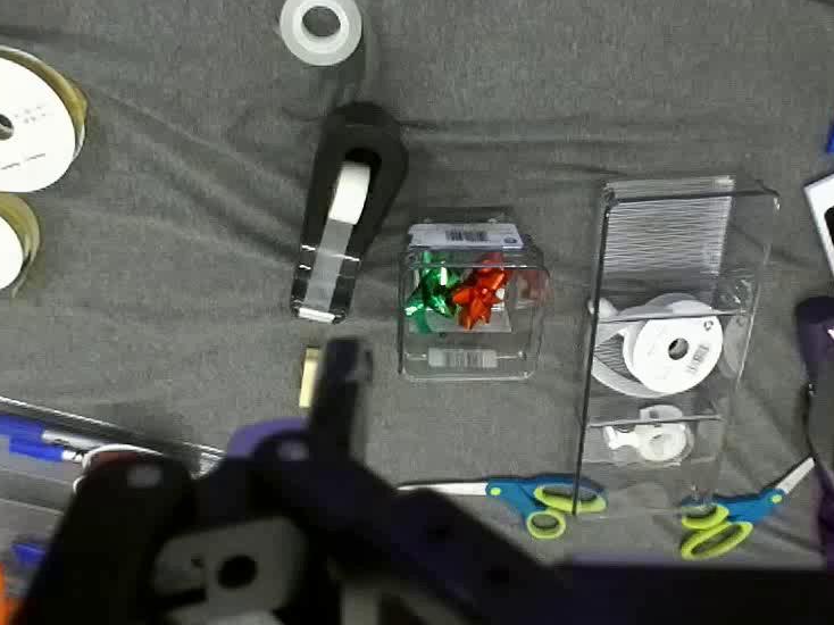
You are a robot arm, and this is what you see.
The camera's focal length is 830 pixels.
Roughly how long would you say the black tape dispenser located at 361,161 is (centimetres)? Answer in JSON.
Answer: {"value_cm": 16.3}
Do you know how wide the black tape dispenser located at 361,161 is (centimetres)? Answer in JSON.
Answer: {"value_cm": 5.5}
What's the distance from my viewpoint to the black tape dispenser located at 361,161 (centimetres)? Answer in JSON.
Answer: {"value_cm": 57.2}
